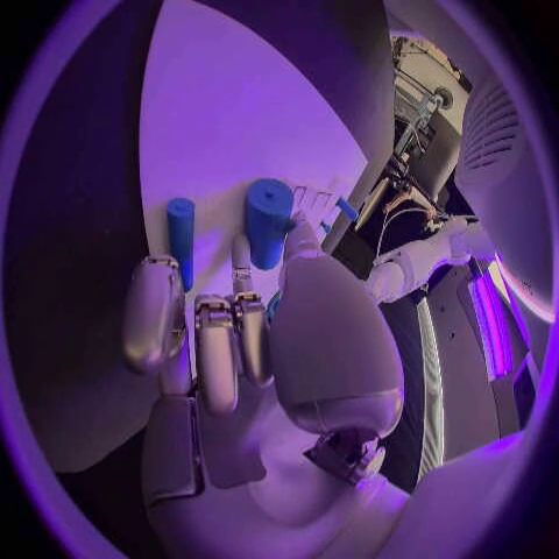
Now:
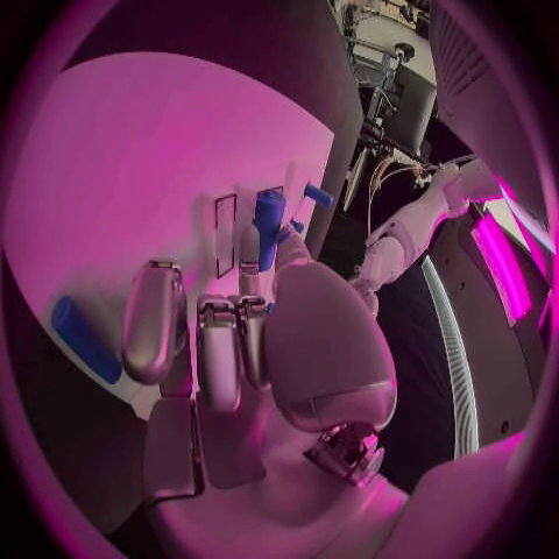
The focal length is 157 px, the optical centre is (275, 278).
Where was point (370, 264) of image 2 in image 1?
[374, 282]
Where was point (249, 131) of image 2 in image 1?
[321, 146]
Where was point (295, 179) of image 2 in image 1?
[335, 190]
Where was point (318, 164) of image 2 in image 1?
[350, 183]
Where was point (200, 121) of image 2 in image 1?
[301, 129]
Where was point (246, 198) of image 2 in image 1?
[310, 193]
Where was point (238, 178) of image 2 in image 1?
[305, 176]
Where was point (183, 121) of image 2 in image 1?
[294, 124]
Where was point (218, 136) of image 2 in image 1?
[306, 143]
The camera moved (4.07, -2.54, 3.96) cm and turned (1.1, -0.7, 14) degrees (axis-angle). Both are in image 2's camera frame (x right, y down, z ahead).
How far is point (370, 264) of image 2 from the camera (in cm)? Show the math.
Same point in image 1: (374, 282)
Lens distortion: too large to triangulate
Depth ≈ 32.2 cm
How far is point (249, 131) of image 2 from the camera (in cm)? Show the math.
Same point in image 1: (321, 146)
Lens distortion: too large to triangulate
Depth ≈ 9.7 cm
